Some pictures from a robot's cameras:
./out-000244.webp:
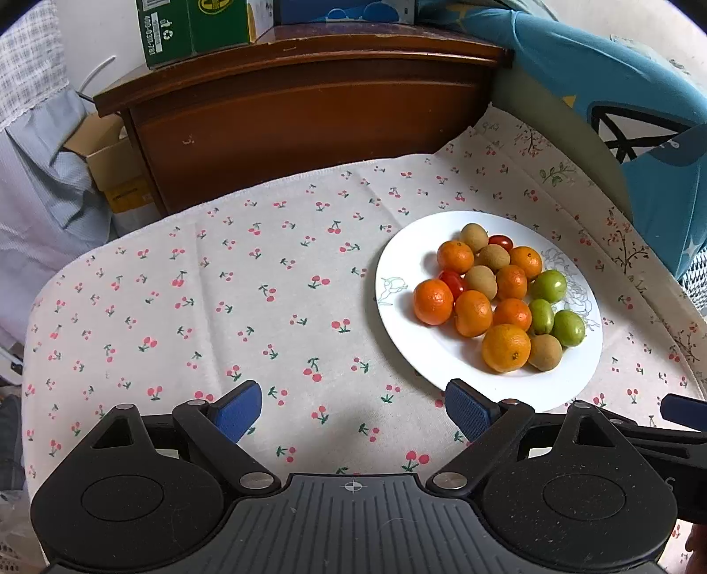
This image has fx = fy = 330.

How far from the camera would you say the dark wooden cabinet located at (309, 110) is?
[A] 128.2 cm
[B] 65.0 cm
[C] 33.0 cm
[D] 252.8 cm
[C]

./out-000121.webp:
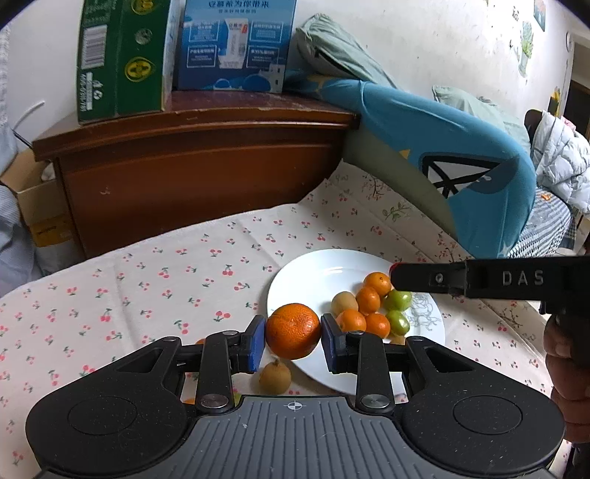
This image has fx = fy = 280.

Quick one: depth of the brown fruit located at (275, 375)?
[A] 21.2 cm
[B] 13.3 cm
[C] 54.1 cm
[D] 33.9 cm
[A]

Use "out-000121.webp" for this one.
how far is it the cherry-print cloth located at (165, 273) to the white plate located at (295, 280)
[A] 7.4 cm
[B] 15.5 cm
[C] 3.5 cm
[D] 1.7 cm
[B]

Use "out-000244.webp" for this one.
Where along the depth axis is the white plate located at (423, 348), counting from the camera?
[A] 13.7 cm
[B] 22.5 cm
[B]

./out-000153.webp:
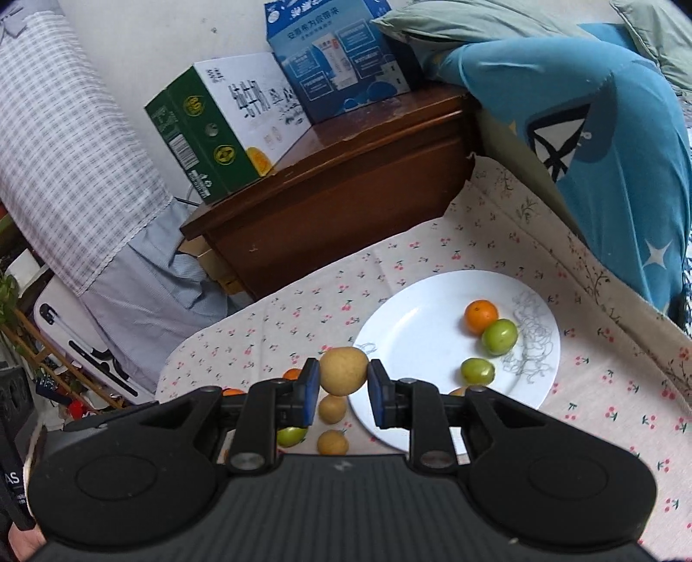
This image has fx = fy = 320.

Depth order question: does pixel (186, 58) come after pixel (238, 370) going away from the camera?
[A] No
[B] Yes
[B]

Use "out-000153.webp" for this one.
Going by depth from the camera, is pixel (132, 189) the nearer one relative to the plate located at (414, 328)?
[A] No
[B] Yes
[A]

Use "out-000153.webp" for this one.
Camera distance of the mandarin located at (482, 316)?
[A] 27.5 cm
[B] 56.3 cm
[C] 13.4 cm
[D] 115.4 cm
[A]

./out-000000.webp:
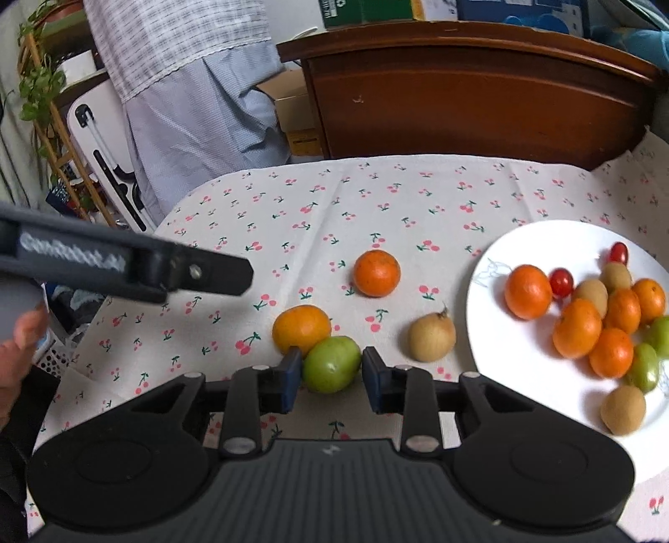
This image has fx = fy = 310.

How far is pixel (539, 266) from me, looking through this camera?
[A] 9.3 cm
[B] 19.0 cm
[B]

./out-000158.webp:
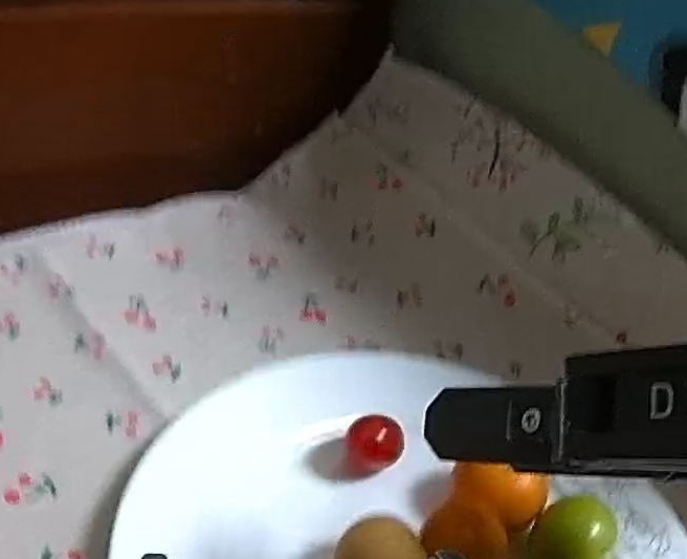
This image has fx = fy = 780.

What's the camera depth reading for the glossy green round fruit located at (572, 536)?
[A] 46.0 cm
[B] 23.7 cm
[B]

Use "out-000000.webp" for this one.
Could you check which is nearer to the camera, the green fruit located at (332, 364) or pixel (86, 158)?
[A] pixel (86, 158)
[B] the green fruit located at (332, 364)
[B]

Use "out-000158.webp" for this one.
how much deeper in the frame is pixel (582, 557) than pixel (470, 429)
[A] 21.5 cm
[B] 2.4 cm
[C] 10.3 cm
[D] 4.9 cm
[D]

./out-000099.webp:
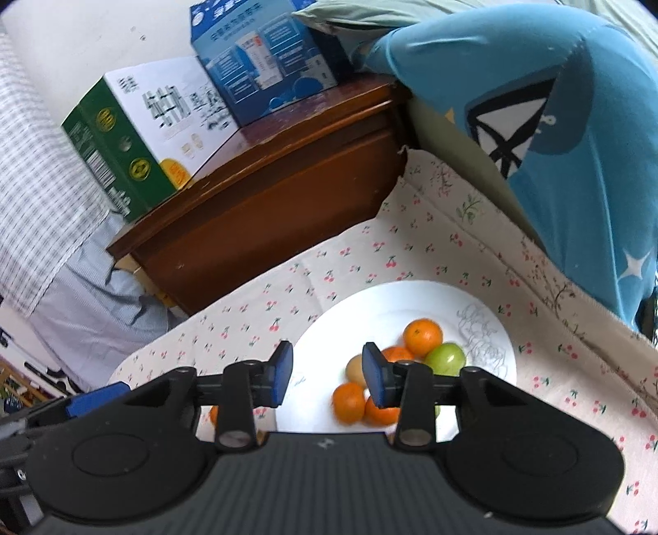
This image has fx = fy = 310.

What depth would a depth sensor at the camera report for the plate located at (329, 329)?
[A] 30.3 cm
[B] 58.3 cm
[A]

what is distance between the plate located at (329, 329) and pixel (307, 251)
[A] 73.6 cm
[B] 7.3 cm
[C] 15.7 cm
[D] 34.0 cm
[C]

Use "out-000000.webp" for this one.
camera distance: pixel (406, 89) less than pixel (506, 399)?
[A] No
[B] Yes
[A]

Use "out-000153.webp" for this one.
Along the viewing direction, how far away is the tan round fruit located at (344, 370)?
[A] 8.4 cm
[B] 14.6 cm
[B]

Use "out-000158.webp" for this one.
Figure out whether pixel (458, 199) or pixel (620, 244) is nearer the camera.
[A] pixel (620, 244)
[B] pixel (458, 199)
[A]

